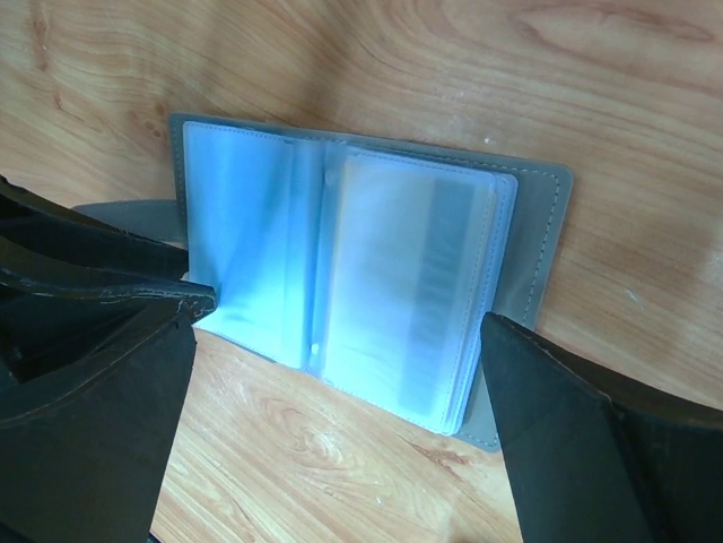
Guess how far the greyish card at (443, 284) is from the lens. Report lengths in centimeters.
approx. 15.9 centimeters
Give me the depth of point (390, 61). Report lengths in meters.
approx. 0.162 meters
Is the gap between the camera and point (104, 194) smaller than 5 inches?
no
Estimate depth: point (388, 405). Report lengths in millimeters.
approx. 185 millimeters
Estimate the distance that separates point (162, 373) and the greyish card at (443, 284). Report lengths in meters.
approx. 0.089 meters
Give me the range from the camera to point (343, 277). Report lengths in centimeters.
approx. 17.8 centimeters
